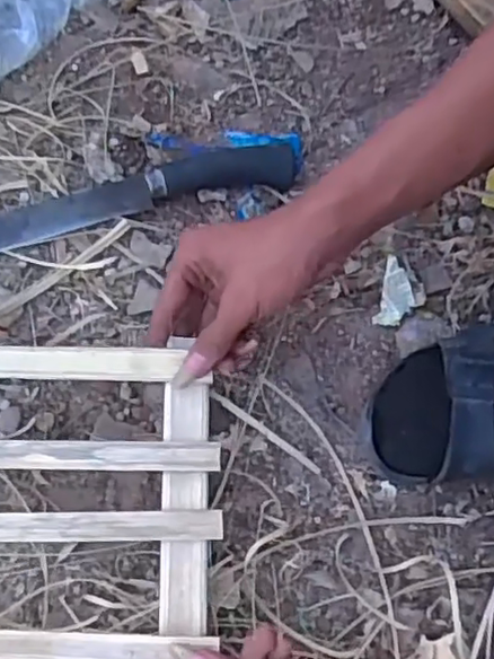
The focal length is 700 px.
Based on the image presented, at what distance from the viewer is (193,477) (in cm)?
43.5

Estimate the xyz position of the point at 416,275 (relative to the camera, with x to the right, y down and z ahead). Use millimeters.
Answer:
(125, -38, 552)

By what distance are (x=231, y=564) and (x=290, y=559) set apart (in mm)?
40

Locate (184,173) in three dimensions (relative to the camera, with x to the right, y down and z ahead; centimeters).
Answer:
(-5.1, -12.0, 55.4)

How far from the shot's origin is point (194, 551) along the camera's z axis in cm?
42.0

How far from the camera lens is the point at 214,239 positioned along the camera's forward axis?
17.16 inches

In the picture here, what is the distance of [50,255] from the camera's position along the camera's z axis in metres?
0.527

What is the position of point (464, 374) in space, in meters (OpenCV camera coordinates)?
(0.140, 0.031, 0.482)

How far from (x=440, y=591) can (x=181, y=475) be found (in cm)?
18.7

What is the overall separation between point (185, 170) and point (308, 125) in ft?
0.397

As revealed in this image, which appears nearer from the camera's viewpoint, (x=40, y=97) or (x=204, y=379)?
(x=204, y=379)

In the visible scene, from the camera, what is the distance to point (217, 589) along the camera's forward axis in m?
0.441

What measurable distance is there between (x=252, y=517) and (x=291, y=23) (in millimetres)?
428

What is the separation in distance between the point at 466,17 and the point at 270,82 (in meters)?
0.171

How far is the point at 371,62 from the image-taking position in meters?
0.644

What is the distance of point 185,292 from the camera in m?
0.455

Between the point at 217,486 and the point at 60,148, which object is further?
the point at 60,148

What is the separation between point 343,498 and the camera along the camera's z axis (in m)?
0.485

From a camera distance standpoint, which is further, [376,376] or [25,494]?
[376,376]

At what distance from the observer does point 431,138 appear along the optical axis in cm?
40.1

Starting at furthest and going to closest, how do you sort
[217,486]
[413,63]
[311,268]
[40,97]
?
1. [413,63]
2. [40,97]
3. [217,486]
4. [311,268]

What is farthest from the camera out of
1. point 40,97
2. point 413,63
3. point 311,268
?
point 413,63

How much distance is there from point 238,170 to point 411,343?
188 mm
